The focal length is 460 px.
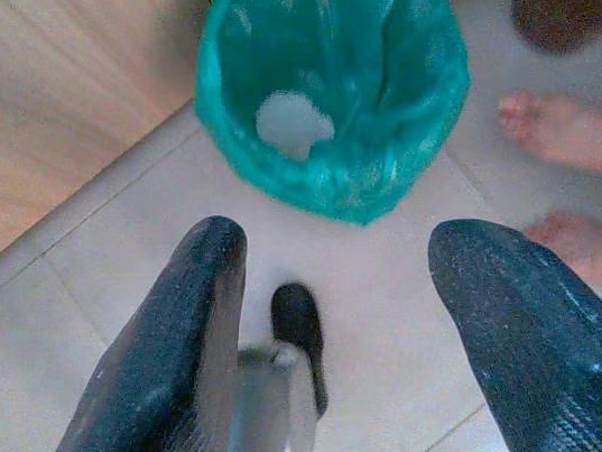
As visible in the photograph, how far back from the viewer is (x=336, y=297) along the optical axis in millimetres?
664

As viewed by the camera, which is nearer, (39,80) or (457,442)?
(39,80)

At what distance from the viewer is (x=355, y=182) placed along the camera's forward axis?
476mm

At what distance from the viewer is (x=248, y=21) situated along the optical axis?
0.47m

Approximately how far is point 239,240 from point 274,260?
58.1 centimetres

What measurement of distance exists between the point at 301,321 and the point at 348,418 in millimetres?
160

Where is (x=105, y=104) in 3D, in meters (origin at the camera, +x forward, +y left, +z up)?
(0.552, 0.242, 0.150)

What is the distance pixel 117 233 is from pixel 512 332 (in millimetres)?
692

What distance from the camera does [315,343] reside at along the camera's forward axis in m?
0.62

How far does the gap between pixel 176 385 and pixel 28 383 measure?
768 millimetres

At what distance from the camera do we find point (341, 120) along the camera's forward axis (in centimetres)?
62.1

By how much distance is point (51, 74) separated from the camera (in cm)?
45.2

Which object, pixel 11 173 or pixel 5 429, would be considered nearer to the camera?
pixel 11 173

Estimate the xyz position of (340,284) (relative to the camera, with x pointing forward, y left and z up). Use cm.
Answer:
(66.5, -5.8, -8.6)

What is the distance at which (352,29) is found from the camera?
1.716ft

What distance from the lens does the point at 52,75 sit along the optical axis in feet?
1.49

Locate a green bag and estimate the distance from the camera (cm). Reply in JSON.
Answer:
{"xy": [331, 86], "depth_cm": 61.0}

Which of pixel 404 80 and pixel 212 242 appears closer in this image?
pixel 212 242
